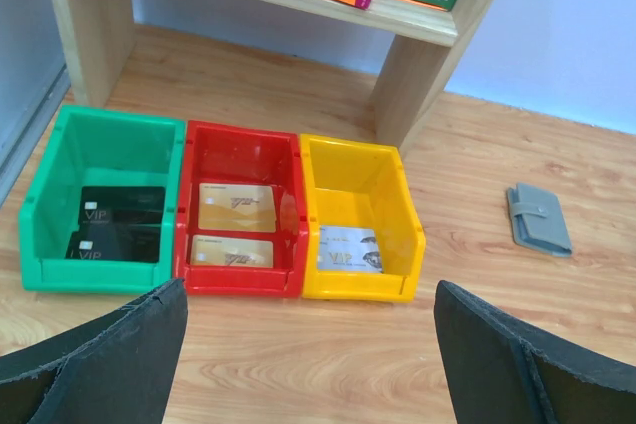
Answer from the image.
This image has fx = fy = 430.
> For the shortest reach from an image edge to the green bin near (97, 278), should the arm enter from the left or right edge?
left
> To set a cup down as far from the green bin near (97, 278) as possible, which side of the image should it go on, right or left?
right
